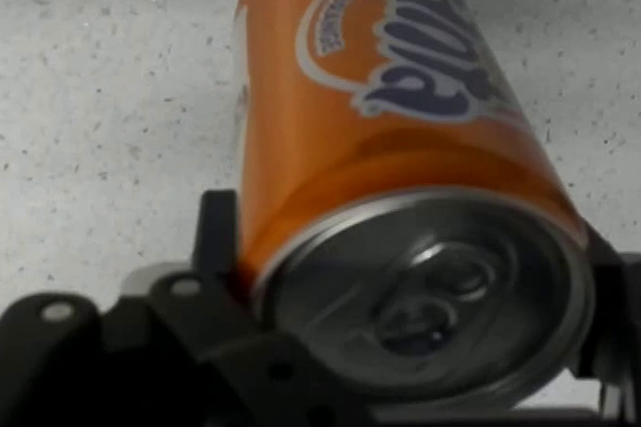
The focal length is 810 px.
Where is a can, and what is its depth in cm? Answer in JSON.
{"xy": [415, 264], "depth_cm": 13.1}
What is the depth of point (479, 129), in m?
0.131
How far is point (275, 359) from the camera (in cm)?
9.6
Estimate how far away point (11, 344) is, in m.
0.109
